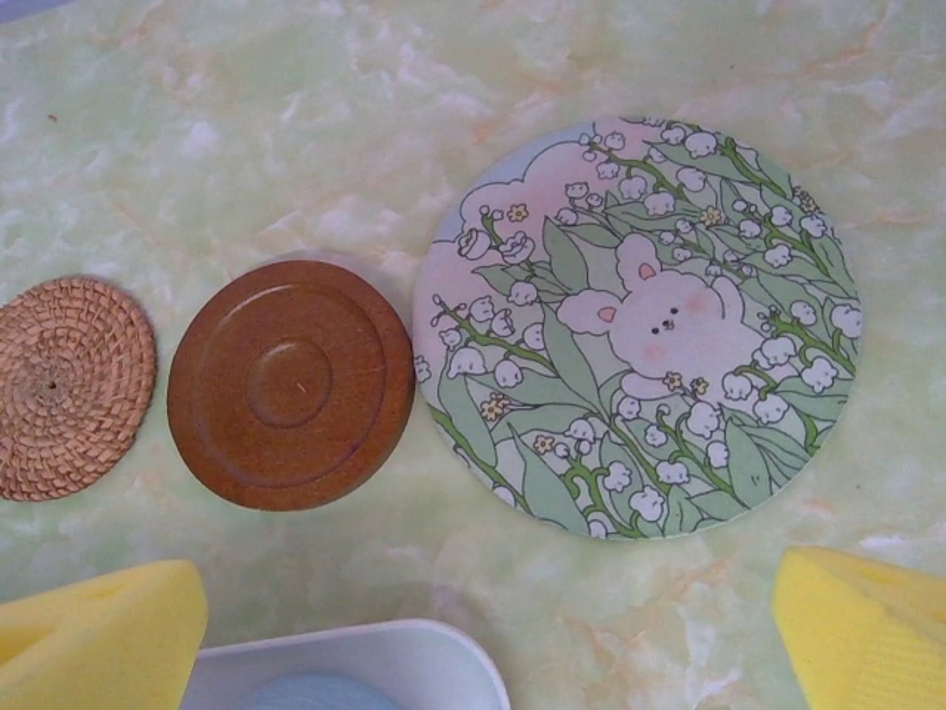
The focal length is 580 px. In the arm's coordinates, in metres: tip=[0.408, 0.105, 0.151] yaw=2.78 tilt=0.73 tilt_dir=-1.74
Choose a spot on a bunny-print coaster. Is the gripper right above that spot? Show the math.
Bunny-print coaster: at (639, 309)
Where the gripper would land: (548, 546)
Error right in the picture ≈ 0.042 m
Error up in the picture ≈ 0.092 m
Picture right, in the arm's axes = (cos(yaw), sin(yaw)) = (cos(2.78), sin(2.78)) = (-0.935, 0.354)
Picture up, in the arm's axes = (-sin(yaw), cos(yaw)) = (-0.354, -0.935)
Move = error right × picture right + error up × picture up = 0.042 × (-0.935, 0.354) + 0.092 × (-0.354, -0.935) = (-0.072, -0.071) m
Target = tip + move = (0.408, 0.105) + (-0.072, -0.071) = (0.336, 0.034) m
Distance to move = √((-0.072)² + (-0.071)²) = 0.101 m
Lined up (within 0.02 m)? 0.101 ≥ 0.02, so no
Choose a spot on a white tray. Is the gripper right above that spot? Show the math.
White tray: at (424, 664)
Where the gripper would land: (548, 546)
Error right in the picture ≈ -0.048 m
Error up in the picture ≈ -0.041 m
Picture right, in the arm's axes = (cos(yaw), sin(yaw)) = (cos(2.78), sin(2.78)) = (-0.935, 0.354)
Picture up, in the arm's axes = (-sin(yaw), cos(yaw)) = (-0.354, -0.935)
Move = error right × picture right + error up × picture up = -0.048 × (-0.935, 0.354) + (-0.041) × (-0.354, -0.935) = (0.059, 0.021) m
Target = tip + move = (0.408, 0.105) + (0.059, 0.021) = (0.467, 0.126) m
Distance to move = √(0.059² + 0.021²) = 0.063 m
Lined up (within 0.02 m)? 0.063 ≥ 0.02, so no
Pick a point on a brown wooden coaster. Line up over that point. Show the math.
Brown wooden coaster: at (290, 388)
Where the gripper would land: (548, 546)
Error right in the picture ≈ -0.107 m
Error up in the picture ≈ 0.068 m
Picture right, in the arm's axes = (cos(yaw), sin(yaw)) = (cos(2.78), sin(2.78)) = (-0.935, 0.354)
Picture up, in the arm's axes = (-sin(yaw), cos(yaw)) = (-0.354, -0.935)
Move = error right × picture right + error up × picture up = -0.107 × (-0.935, 0.354) + 0.068 × (-0.354, -0.935) = (0.076, -0.101) m
Target = tip + move = (0.408, 0.105) + (0.076, -0.101) = (0.484, 0.004) m
Distance to move = √(0.076² + (-0.101)²) = 0.126 m
Lined up before moving (within 0.02 m)? 0.126 ≥ 0.02, so no
